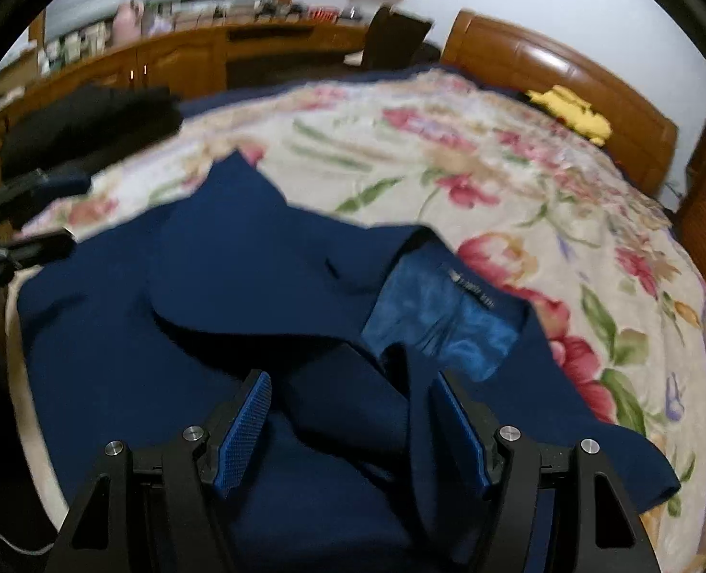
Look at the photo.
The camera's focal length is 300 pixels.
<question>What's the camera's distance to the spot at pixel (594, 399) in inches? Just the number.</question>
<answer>6.6</answer>
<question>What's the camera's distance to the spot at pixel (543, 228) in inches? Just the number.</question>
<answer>12.7</answer>
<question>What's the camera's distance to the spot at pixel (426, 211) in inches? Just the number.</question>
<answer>11.5</answer>
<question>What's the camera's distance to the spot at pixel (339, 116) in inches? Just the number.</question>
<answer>17.9</answer>
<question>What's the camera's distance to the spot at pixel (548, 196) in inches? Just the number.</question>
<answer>15.8</answer>
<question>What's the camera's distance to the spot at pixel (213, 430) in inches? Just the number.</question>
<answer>2.7</answer>
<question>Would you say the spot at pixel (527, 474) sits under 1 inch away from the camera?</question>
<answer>no</answer>
